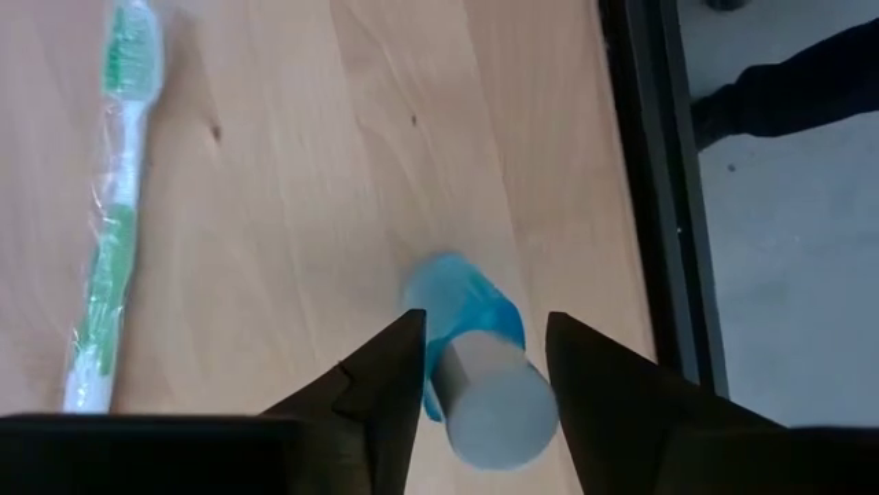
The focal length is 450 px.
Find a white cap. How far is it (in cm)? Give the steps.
Position in the image: (496, 398)
Edge pixels: (475, 330), (516, 467)
Size in the image = sqrt((516 - 475)**2 + (467 - 330)**2) = 143 px
Physical size ~ 2.8 cm
Distance = focal length * physical size / size in the image = 450 * 2.8 / 143 = 8.8 cm
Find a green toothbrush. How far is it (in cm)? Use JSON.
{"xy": [135, 52], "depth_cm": 13.7}
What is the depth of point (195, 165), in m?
0.16
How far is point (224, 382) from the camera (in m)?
0.17
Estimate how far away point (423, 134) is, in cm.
16.4
